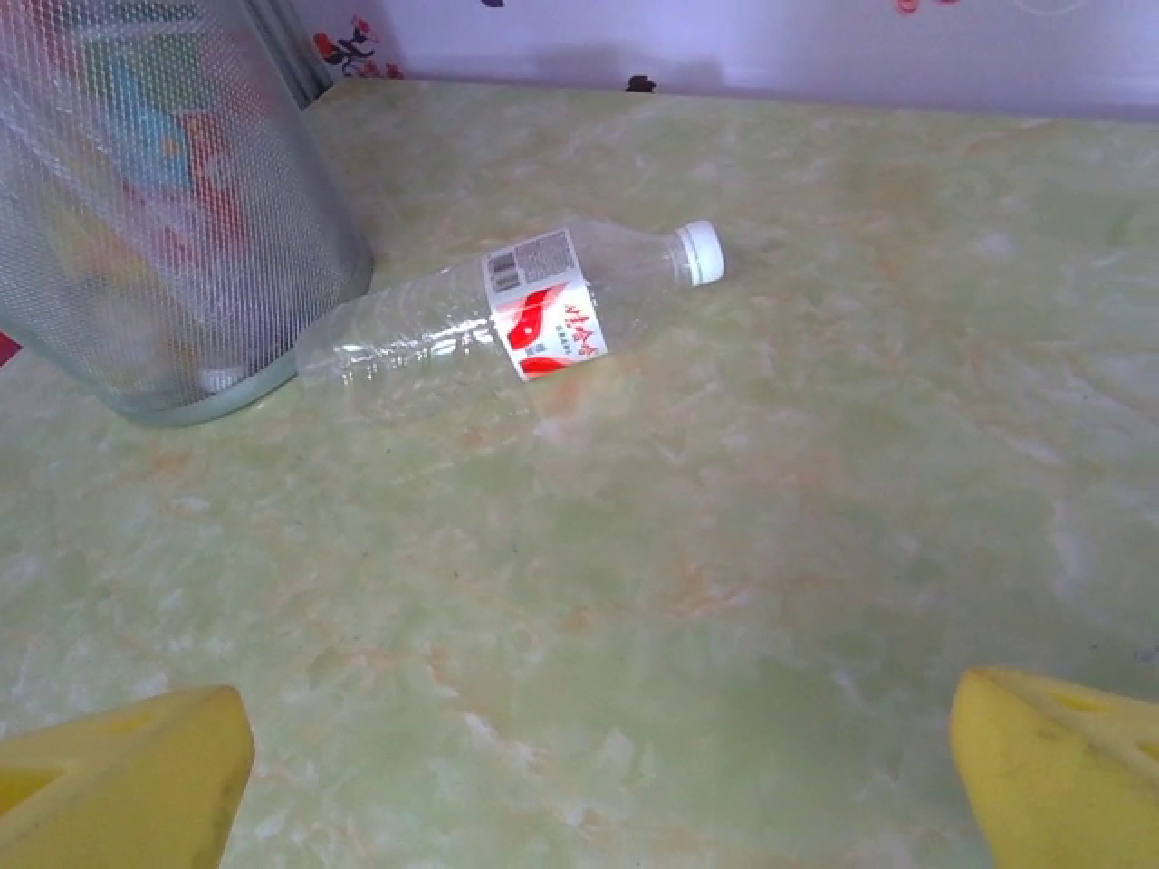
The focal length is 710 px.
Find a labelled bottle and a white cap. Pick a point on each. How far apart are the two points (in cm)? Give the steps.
Labelled bottle: pixel (556, 299), depth ≈ 34.5 cm
White cap: pixel (698, 236), depth ≈ 36.0 cm
Offset across the image ≈ 8.0 cm
Depth offset = 36.0 − 34.5 = 1.5 cm
Distance = √(offset across the image² + depth offset²) = √(8.0² + 1.5²) = 8.1 cm
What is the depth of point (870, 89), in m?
0.473
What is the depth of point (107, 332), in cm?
38.8
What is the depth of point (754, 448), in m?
0.329
